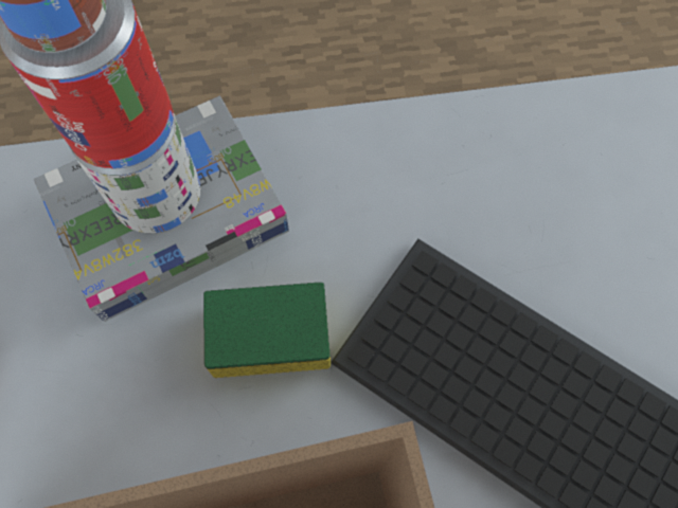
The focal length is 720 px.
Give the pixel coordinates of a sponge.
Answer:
(266, 329)

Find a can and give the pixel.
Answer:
(101, 90)

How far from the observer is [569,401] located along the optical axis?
55.6 centimetres

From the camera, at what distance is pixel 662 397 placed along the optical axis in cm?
56.1

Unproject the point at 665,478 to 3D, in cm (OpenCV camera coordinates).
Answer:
(24.5, 16.9, 53.6)

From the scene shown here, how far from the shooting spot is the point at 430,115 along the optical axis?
0.669 meters

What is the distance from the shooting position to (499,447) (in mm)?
544

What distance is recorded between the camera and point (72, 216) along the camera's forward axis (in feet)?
1.925

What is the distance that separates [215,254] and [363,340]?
0.141 m

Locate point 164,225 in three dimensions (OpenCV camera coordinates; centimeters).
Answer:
(-13.8, -2.2, 56.8)

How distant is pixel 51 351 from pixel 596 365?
1.447 ft

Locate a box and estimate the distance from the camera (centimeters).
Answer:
[182, 251], 57.6 centimeters

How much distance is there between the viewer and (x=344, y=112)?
2.198 ft

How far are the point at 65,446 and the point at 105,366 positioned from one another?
6.7 centimetres

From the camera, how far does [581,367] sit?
0.566m

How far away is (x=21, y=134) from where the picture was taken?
1514 mm

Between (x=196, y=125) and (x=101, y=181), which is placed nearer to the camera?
(x=101, y=181)

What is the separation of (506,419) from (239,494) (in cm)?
21.8
